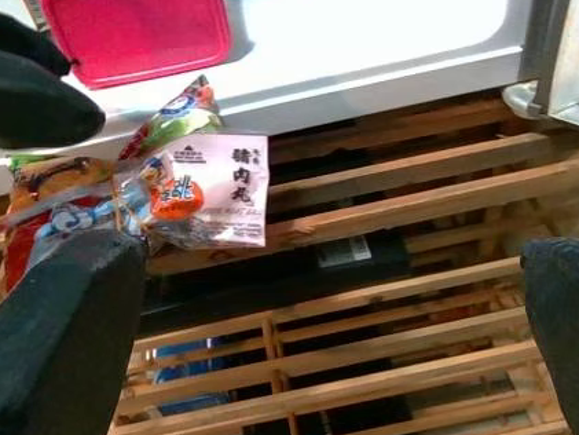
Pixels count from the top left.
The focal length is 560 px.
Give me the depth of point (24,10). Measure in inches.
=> ~12.8 inches
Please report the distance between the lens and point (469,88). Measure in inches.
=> ~12.3 inches
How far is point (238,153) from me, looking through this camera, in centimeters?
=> ~24.1 centimeters
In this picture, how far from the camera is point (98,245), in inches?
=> ~3.3 inches
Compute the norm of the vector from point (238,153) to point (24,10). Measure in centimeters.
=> ~18.5 centimeters
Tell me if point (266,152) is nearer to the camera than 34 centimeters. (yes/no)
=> yes
